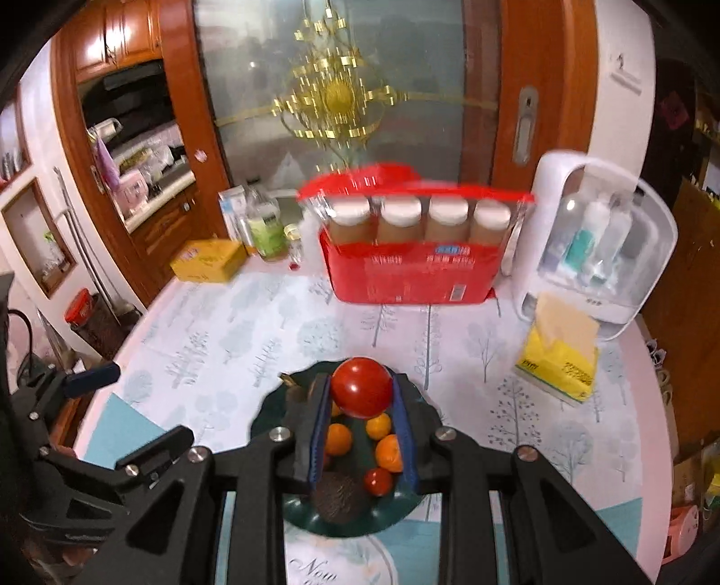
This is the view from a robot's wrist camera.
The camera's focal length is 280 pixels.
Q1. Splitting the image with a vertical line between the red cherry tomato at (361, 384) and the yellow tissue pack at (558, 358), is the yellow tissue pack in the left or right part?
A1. right

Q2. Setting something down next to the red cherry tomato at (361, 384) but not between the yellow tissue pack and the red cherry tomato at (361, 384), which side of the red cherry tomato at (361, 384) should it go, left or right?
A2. left

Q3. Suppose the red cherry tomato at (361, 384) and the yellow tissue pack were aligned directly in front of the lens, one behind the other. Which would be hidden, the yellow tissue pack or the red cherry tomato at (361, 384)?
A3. the yellow tissue pack

